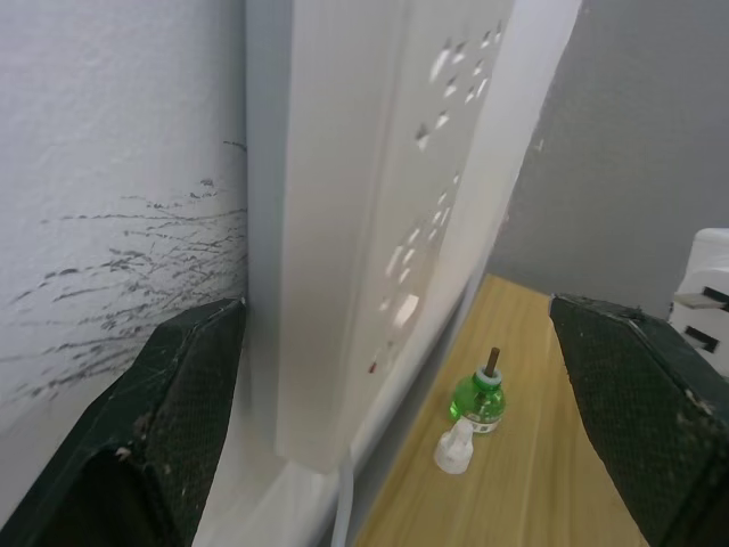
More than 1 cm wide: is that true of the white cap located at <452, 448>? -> Yep.
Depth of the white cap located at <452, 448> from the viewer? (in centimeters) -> About 32.0 cm.
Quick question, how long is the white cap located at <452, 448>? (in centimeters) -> About 3.9 cm.
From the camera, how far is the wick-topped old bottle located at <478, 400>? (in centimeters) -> About 35.7 cm.
